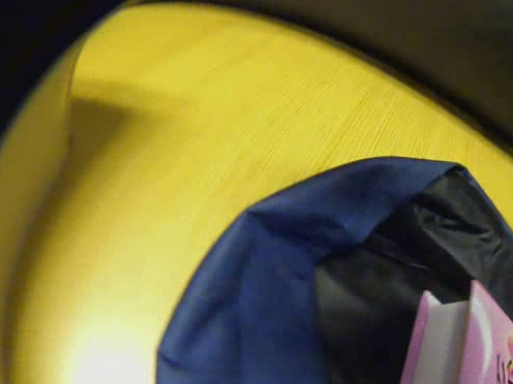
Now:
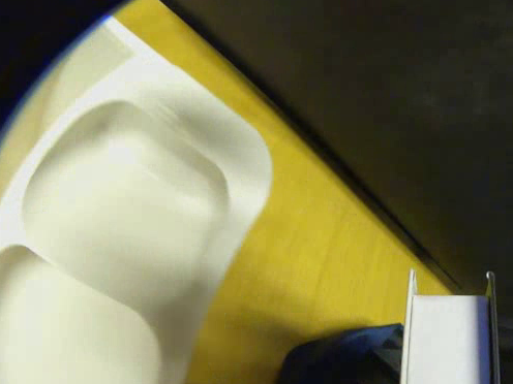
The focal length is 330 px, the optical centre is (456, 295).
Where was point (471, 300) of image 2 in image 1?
moved
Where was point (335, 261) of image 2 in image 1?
[397, 134]
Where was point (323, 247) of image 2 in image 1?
[373, 114]
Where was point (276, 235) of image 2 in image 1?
[294, 98]
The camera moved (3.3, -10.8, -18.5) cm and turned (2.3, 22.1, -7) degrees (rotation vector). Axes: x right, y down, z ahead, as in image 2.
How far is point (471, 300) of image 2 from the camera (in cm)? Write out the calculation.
In image 1: it moved, so can't triangulate
Depth ≈ 14.2 cm
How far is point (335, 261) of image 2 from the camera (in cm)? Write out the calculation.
In image 1: (397, 134)
Lens distortion: too large to triangulate
Depth ≈ 40.6 cm
